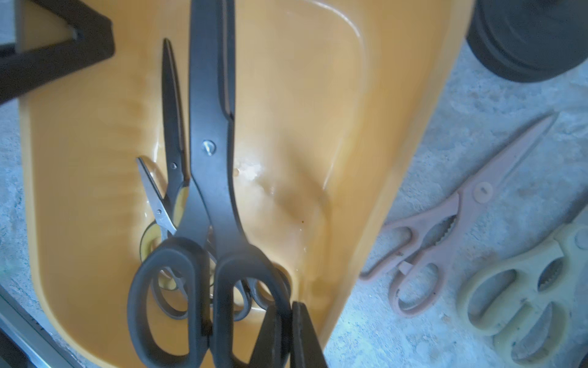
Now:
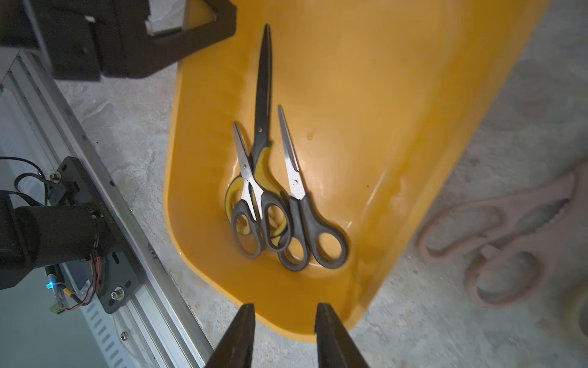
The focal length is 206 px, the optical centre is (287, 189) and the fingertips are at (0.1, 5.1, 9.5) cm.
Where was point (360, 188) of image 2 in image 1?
[295, 223]
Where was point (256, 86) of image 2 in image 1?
[161, 113]
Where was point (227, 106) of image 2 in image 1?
[126, 140]
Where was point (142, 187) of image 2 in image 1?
[5, 240]
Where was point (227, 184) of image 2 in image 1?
[140, 232]
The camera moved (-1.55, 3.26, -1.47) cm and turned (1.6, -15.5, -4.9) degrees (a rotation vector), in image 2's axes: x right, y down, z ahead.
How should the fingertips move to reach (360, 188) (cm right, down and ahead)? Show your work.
Match in image 1: (295, 223)
Lens distortion: small
With the camera's turn undone = (295, 223) rotated by (-1.6, 15.5, 4.9) degrees = (350, 234)
Shift in y = 234 − 188 = 46 px
Pixels from centre = 234 − 189 = 45 px
Depth = (focal length × move down − pixels from centre × move ahead) / shift = (206 × 3.26 − 45 × (-1.47)) / 46 = (671.56 − (-66.15)) / 46 = 737.71 / 46 = 16.0 cm
Right of the camera = (x − centre x) × depth / focal length = (360 − 287) × 16.0 / 206 = 5.7 cm
Down from the camera = (y − centre y) × depth / focal length = (188 − 189) × 16.0 / 206 = -0.1 cm
From the fingertips = (right, down, depth) − fingertips = (5.7, -0.1, 16.0) − (0.1, 5.1, 9.5) = (5.6, -5.2, 6.5) cm
If I closed now, would that point be between the fingertips? no
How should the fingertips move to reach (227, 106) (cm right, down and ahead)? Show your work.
Match in image 1: (126, 140)
Lens distortion: small, but non-square pixels can throw off triangulation
Depth by eye ≈ 18.4 cm
Right of the camera ≈ -5.4 cm
Down from the camera ≈ -6.9 cm
From the fingertips = (right, down, depth) − fingertips = (-5.4, -6.9, 18.4) − (0.1, 5.1, 9.5) = (-5.5, -12.0, 8.9) cm
If I closed now, would that point be between the fingertips? no
